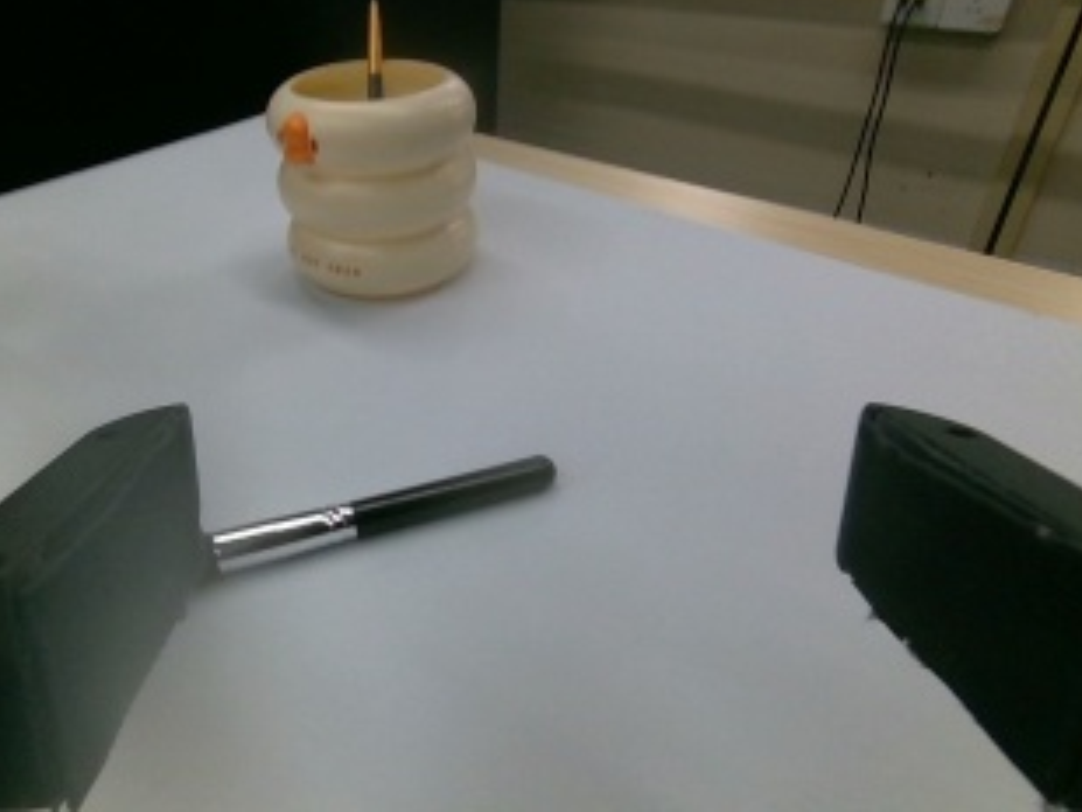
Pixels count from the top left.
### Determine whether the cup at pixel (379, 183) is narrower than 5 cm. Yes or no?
no

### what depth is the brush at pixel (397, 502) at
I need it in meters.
0.258 m, roughly.

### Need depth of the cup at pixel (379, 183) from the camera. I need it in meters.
About 0.353 m from the camera.

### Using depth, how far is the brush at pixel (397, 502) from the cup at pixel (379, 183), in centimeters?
They're about 16.5 cm apart.

